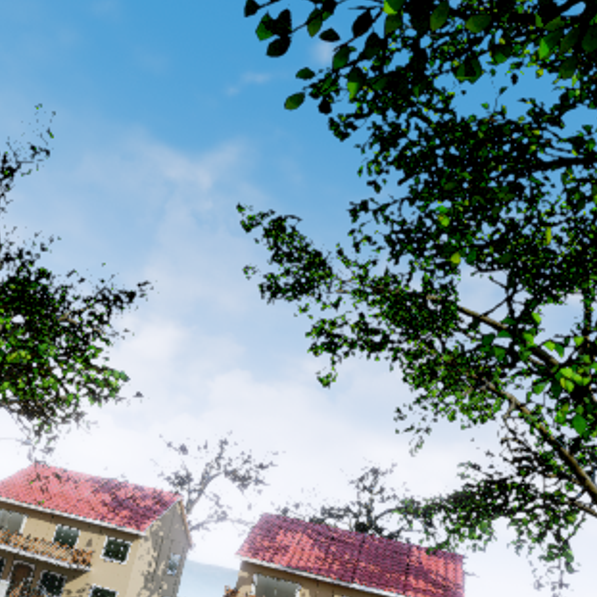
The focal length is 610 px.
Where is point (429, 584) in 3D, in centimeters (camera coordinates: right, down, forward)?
(734, 1689, 3840)

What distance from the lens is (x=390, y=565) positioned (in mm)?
40246

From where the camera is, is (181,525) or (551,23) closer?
(551,23)

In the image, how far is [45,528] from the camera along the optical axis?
139ft

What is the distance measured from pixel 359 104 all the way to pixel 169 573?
4607 cm

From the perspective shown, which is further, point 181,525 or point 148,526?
point 181,525

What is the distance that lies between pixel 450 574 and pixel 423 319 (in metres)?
20.8

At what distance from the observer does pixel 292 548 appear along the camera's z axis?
40.8 metres

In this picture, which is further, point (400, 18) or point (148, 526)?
point (148, 526)

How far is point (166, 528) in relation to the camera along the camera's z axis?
4527 centimetres

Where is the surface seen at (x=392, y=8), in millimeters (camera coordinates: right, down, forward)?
(330, -1084, 2312)

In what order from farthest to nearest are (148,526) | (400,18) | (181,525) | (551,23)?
1. (181,525)
2. (148,526)
3. (551,23)
4. (400,18)

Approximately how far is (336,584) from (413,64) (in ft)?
131

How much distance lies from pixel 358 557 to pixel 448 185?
39549mm

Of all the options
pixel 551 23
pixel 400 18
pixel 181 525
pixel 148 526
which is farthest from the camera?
pixel 181 525

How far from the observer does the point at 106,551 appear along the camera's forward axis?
41.1m

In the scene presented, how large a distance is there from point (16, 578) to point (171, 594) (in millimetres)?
12085

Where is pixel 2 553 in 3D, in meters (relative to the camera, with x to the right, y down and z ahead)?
(-21.27, 18.11, 41.95)

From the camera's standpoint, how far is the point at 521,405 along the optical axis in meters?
28.6

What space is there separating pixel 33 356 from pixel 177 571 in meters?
44.9

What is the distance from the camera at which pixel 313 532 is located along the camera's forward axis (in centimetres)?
4313

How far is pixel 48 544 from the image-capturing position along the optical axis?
38875mm

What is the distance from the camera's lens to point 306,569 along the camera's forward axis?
126 ft
